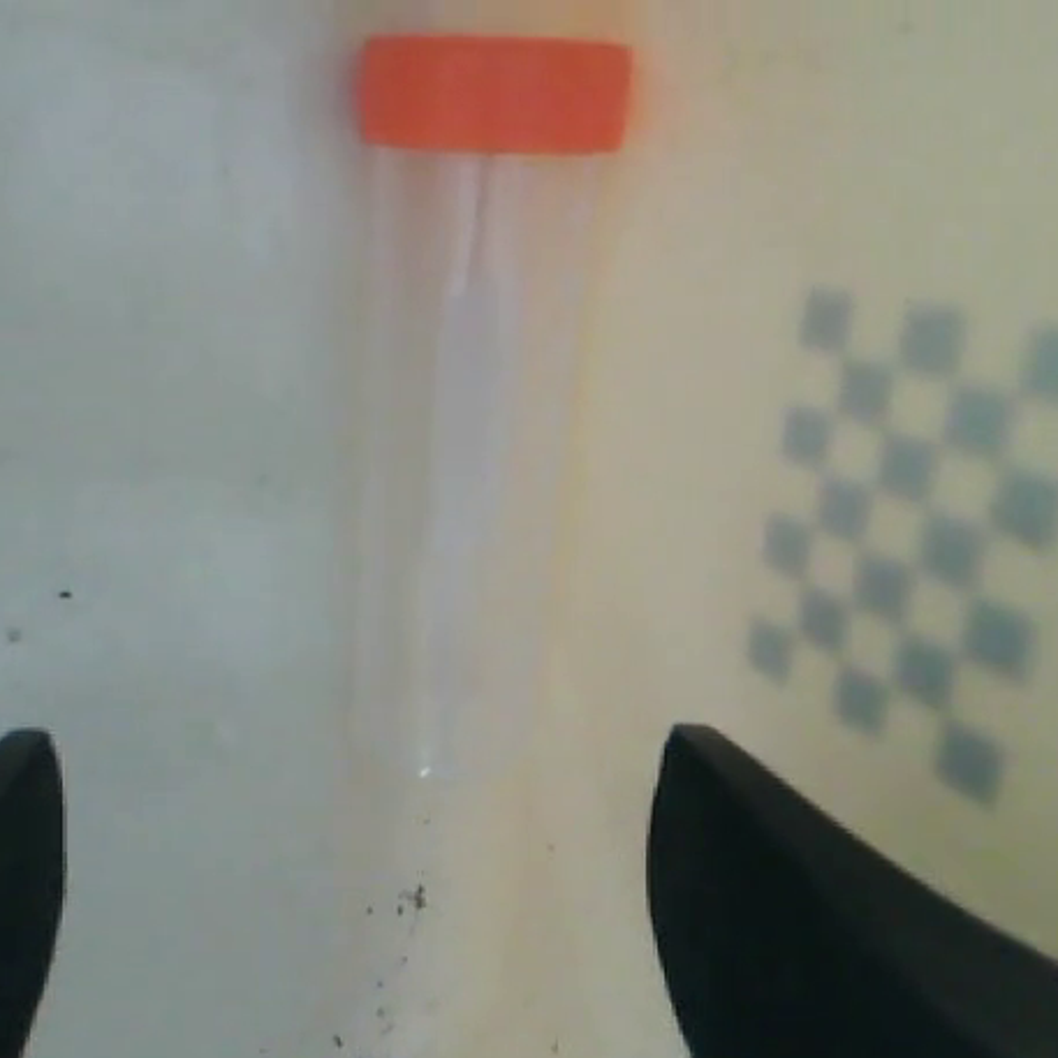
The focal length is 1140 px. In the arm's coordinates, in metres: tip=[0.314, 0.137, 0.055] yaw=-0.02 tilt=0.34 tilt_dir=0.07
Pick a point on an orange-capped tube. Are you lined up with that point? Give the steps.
Orange-capped tube: pixel (491, 133)
Where the gripper would land: (230, 598)
Offset right in the picture ≈ 0.029 m
Offset up in the picture ≈ 0.068 m
Picture right, in the arm's axes = (cos(yaw), sin(yaw)) = (cos(-0.02), sin(-0.02)) = (1.000, -0.020)
Picture up, in the arm's axes = (-sin(yaw), cos(yaw)) = (0.020, 1.000)
Move = offset right × picture right + offset up × picture up = 0.029 × (1.000, -0.020) + 0.068 × (0.020, 1.000) = (0.030, 0.067) m
New position = tip + move = (0.314, 0.137) + (0.030, 0.067) = (0.344, 0.204) m
Distance to move = √(0.030² + 0.067²) = 0.073 m
Lined up (within 0.02 m)? 0.073 ≥ 0.02, so no
